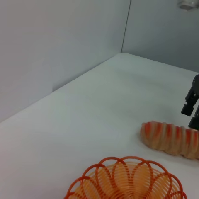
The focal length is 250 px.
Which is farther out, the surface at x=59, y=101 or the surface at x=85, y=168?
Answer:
The surface at x=59, y=101.
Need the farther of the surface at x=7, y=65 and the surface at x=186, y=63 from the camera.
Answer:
The surface at x=186, y=63.
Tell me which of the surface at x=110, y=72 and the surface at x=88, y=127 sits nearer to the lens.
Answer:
The surface at x=88, y=127.
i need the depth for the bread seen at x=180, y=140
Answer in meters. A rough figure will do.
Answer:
0.43 metres.
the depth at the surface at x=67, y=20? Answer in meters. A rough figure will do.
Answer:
0.53 metres.
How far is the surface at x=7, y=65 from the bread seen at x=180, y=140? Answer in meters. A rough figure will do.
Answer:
0.32 metres.
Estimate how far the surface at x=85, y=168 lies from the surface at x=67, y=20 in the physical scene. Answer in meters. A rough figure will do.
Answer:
0.31 metres.
